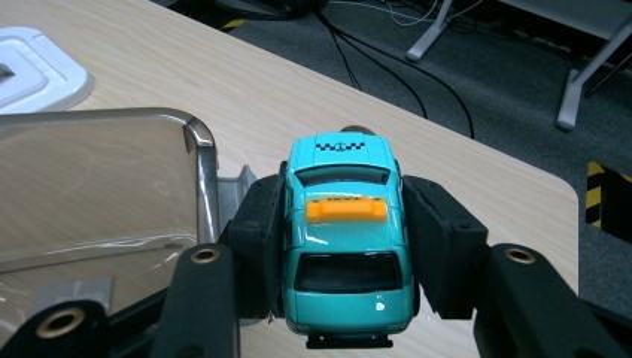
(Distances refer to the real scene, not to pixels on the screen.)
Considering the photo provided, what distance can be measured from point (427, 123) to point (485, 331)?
0.379 m

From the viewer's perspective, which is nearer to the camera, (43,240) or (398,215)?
(398,215)

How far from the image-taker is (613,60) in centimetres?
181.0

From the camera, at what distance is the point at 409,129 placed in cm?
40.1

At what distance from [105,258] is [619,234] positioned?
156.7 centimetres

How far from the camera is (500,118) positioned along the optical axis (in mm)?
1472

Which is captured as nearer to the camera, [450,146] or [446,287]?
[446,287]

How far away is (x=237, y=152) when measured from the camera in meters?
0.347

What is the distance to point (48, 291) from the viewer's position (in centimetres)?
24.4

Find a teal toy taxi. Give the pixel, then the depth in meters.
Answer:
(343,230), 0.077 meters

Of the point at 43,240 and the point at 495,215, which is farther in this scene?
the point at 495,215

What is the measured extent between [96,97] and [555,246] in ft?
1.710

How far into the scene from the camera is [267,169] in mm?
339

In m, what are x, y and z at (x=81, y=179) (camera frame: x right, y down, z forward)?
(-0.157, 0.001, 0.215)

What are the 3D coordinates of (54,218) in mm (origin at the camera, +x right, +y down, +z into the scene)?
(-198, 30, 244)

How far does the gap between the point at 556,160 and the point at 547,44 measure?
3.047 feet

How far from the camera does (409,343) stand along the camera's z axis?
255 mm

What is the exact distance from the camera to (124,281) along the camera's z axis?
25.4cm
